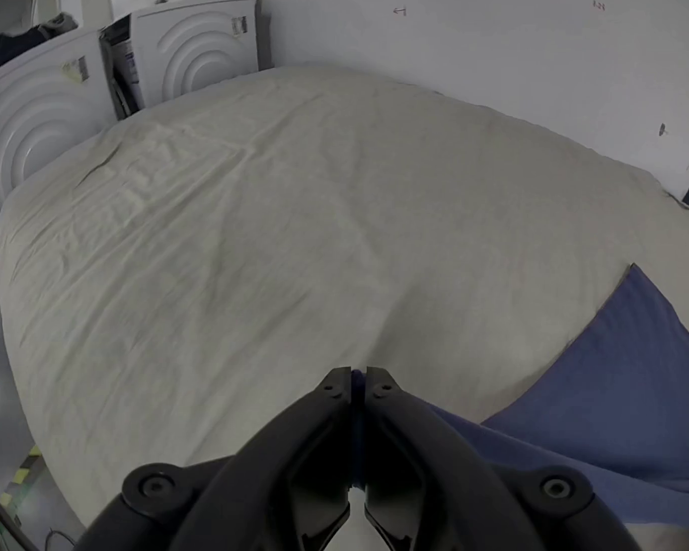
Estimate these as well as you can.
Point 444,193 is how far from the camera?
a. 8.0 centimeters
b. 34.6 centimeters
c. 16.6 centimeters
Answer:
b
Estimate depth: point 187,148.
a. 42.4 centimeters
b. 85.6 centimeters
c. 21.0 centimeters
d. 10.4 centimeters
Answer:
a
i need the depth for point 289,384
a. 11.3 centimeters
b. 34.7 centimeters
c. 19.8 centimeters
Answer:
c
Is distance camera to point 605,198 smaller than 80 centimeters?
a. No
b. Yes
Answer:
b
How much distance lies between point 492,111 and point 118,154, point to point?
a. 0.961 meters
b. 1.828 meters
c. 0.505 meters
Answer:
a
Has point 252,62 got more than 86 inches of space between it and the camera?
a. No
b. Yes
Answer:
a
